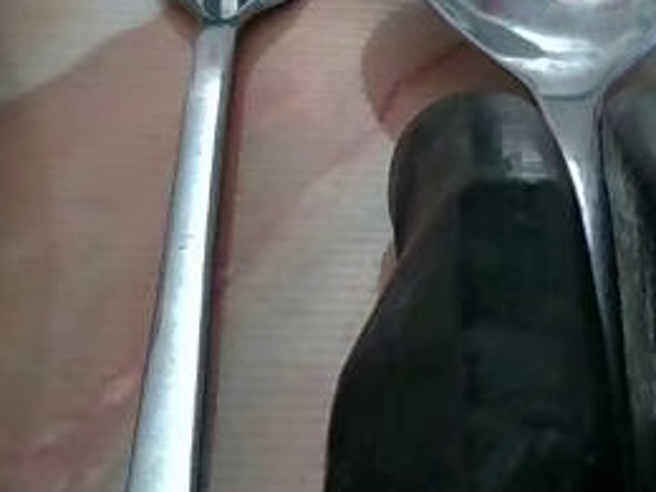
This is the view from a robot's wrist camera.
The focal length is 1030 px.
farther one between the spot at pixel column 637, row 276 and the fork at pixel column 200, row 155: the fork at pixel column 200, row 155
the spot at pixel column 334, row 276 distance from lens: 11cm
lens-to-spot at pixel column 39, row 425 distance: 10cm
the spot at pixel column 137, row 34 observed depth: 13cm
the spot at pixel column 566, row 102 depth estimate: 11cm
